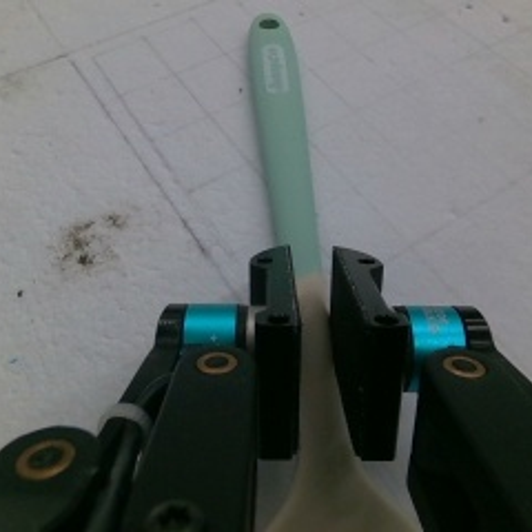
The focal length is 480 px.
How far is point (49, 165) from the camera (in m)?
0.140
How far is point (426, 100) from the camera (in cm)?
15.4
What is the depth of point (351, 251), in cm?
9.7
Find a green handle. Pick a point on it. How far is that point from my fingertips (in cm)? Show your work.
Where the fingertips would meet: at (307, 298), depth ~ 11.4 cm
Green handle: at (273, 63), depth ~ 15.9 cm
Forward = object depth - fingertip depth = 15.9 - 11.4 = 4.5 cm
Right of the fingertips ~ -0.7 cm
Down from the fingertips ~ -7.5 cm
Distance = sqrt(forward**2 + right**2 + down**2) = sqrt(4.5**2 + (-0.7)**2 + (-7.5)**2) = 8.8 cm
